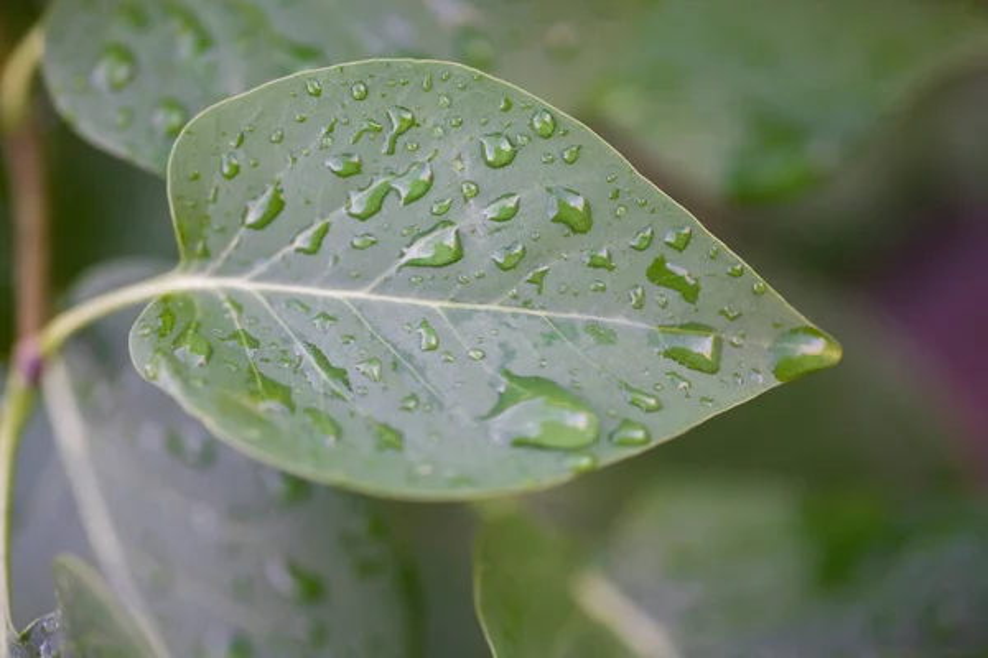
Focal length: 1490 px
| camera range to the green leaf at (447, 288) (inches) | 5.7 |
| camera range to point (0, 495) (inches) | 6.4 |
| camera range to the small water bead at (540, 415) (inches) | 5.5 |
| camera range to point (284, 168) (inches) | 5.9 |
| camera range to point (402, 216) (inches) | 5.7 |
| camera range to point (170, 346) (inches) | 5.8 |
